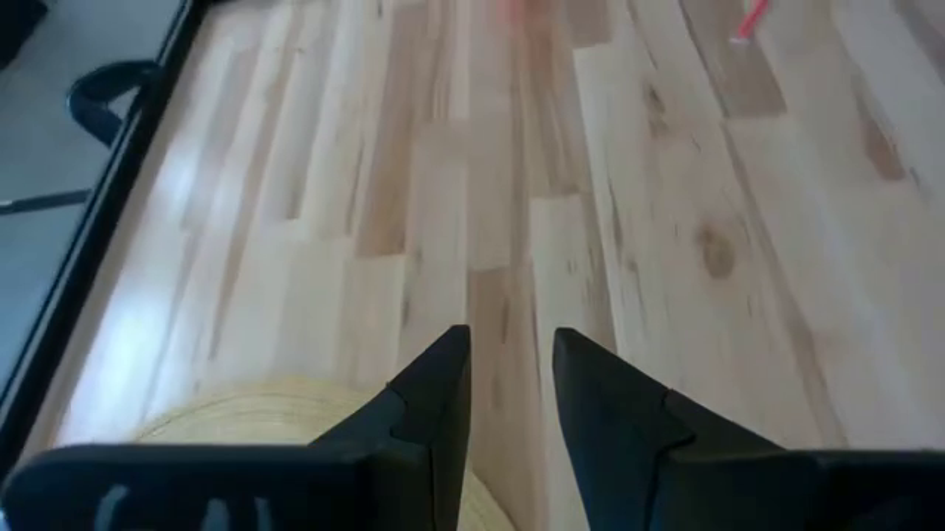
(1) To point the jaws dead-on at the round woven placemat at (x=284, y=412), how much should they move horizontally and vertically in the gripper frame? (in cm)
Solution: left by 13.1, then down by 13.0
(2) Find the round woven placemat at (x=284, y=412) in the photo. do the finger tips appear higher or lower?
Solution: higher
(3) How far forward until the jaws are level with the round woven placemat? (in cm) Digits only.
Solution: 15.3
